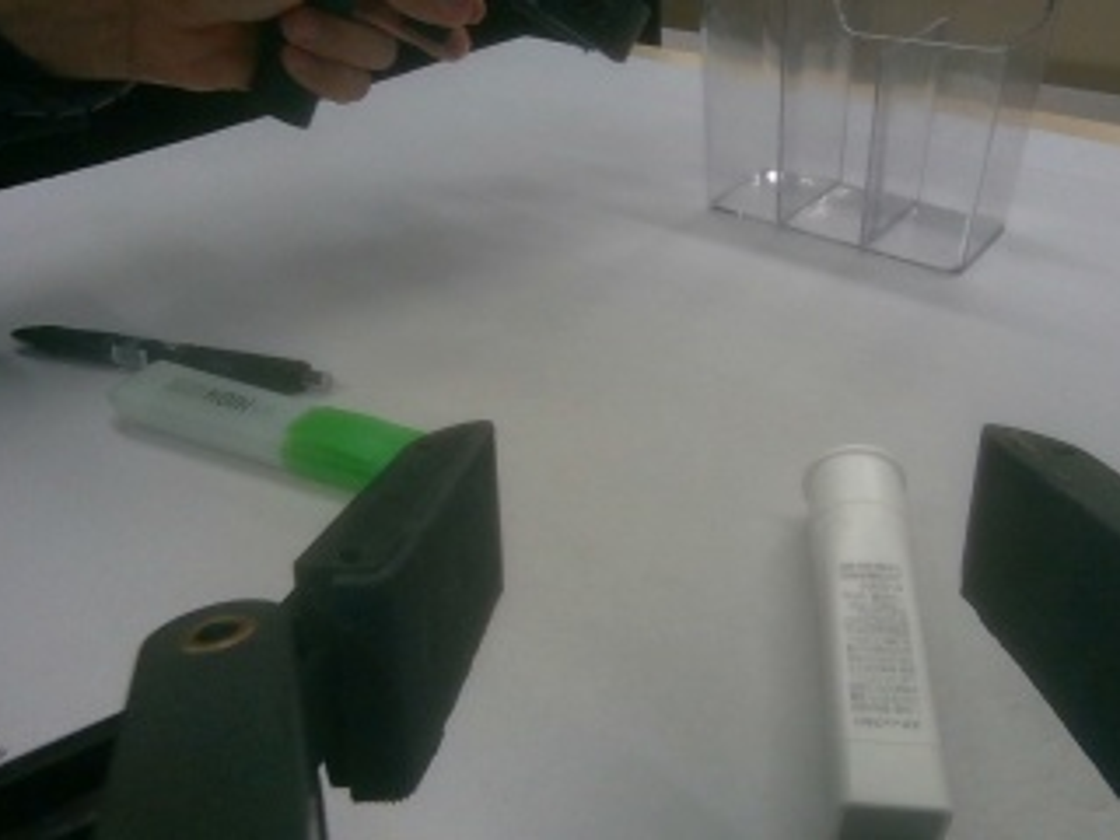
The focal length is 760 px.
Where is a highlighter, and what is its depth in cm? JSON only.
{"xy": [334, 446], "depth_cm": 22.6}
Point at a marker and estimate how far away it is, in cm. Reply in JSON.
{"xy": [89, 344], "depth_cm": 29.2}
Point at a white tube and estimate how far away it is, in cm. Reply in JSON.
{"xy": [883, 726], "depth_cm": 14.2}
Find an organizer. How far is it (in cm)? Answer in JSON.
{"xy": [869, 92], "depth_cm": 28.4}
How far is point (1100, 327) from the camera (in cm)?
27.5
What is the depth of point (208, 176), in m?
0.43
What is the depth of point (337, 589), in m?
0.06
